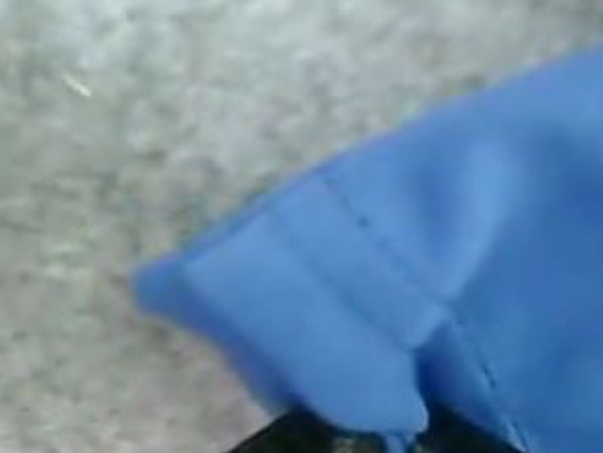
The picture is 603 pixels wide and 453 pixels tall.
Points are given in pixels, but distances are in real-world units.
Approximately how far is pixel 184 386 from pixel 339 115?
4.5cm

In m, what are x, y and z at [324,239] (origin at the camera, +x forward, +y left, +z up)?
(0.105, -0.003, -0.001)

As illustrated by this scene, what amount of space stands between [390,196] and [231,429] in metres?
0.045

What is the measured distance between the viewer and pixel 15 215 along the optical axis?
0.115m

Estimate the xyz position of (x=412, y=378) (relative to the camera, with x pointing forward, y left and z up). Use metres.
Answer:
(0.112, -0.013, -0.019)

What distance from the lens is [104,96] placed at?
10.4cm

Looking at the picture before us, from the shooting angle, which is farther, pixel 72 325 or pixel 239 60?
pixel 72 325

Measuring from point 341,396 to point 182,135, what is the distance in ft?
0.120

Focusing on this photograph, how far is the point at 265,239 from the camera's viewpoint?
0.107 metres

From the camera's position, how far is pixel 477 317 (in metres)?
0.107

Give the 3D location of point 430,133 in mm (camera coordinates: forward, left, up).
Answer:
(96, -14, 10)

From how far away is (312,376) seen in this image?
11.3 centimetres

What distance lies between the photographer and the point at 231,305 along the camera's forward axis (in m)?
0.111

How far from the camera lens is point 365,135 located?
0.100 meters

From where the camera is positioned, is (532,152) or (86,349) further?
(86,349)

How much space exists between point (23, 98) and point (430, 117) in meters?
0.044

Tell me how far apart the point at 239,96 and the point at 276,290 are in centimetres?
2.3

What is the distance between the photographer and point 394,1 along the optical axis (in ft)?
0.301

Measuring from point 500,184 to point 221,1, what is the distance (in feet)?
0.112

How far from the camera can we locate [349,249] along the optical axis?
105 millimetres
